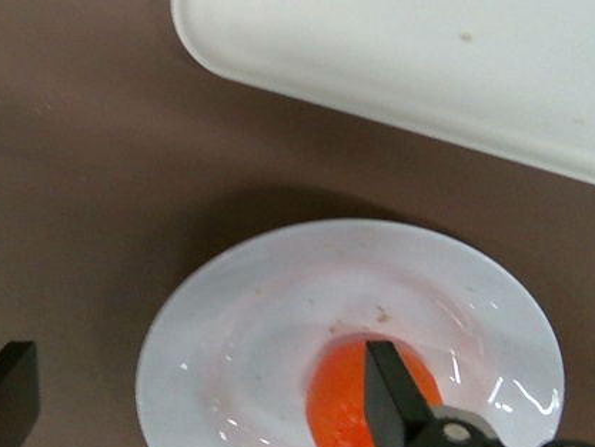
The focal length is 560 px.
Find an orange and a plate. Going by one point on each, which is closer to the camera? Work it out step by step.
Orange: pixel (336, 423), depth ~ 28.4 cm
Plate: pixel (247, 353), depth ~ 31.9 cm
Depths: 28.4 < 31.9
Answer: orange
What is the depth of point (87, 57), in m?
0.274
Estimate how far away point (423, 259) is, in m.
0.279
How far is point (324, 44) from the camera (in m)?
0.264
